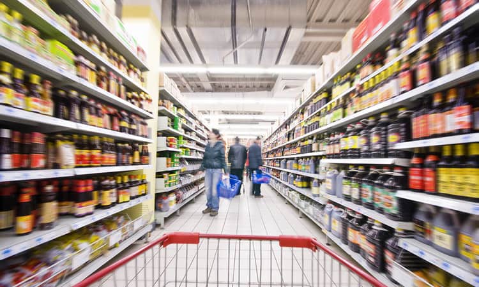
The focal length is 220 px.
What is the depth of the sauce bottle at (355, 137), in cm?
235.9
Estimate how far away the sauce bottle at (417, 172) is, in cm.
154.2
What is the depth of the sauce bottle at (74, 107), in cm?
178.6
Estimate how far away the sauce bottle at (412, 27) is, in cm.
163.6
